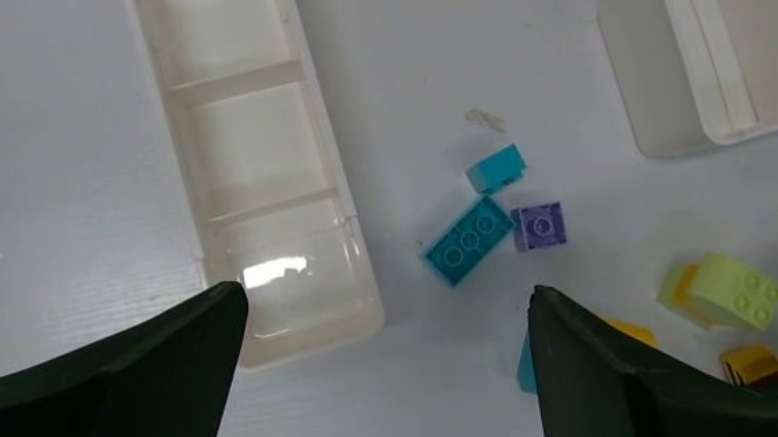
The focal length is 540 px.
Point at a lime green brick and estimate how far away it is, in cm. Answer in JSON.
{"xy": [726, 290], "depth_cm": 33.9}
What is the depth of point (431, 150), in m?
0.398
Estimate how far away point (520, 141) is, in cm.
40.7
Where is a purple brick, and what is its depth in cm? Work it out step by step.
Pixel: (540, 225)
Edges: (535, 207), (542, 246)
Size in pixels = sqrt((542 - 535)^2 + (246 - 207)^2) = 40 px
True size: about 2.9 cm
Distance from the camera = focal length * true size / size in pixels = 540 * 2.9 / 40 = 39.1 cm
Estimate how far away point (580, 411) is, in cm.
10.1
